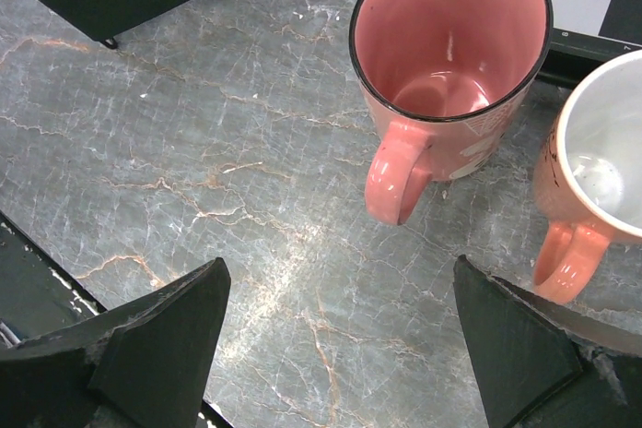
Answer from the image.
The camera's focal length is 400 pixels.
Input: If the camera pans left, does the white-lined cup at pixel [637, 157] leave the frame earlier or later than whatever is at the centre right now?
Output: earlier
Input: To centre the pink cup at pixel [444, 83] by extending the frame, which side should I extend, right or left?
Output: right
Input: Assuming the lens faces south, is the white-lined cup at pixel [637, 157] east or west of the pink cup at pixel [444, 83]?
Output: west
